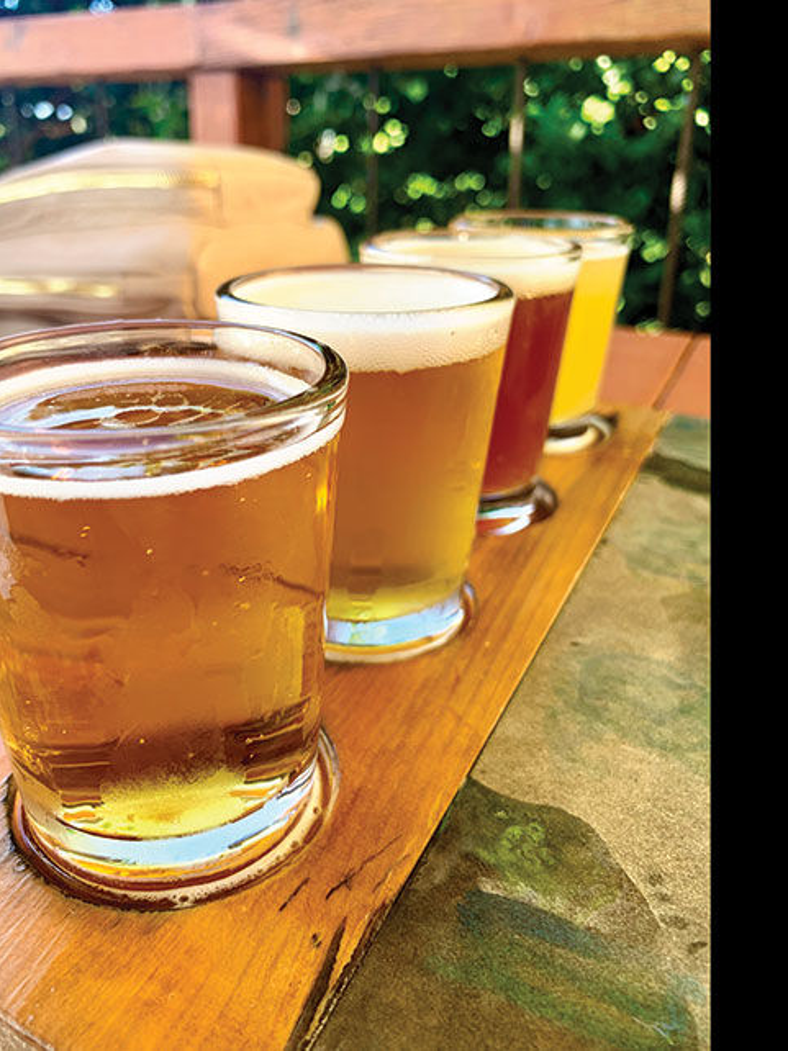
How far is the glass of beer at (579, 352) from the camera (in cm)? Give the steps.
Opposite edges: (476, 210), (583, 450)
True span ≈ 11.2 cm
Span in the image = sqrt((583 - 476)^2 + (450 - 210)^2) = 263 px
Focal length ≈ 1000 px
Depth = focal length * true span / span in the image = 1000 * 11.2 / 263 = 42.6 cm
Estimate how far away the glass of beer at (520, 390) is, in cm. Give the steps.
Opposite edges: (484, 230), (484, 533)
True span ≈ 10.1 cm
Span in the image = 533 - 230 = 303 px
Depth = focal length * true span / span in the image = 1000 * 10.1 / 303 = 33.3 cm
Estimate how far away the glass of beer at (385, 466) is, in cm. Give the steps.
Opposite edges: (358, 263), (358, 662)
True span ≈ 10.0 cm
Span in the image = 662 - 263 = 399 px
Depth = focal length * true span / span in the image = 1000 * 10.0 / 399 = 25.1 cm
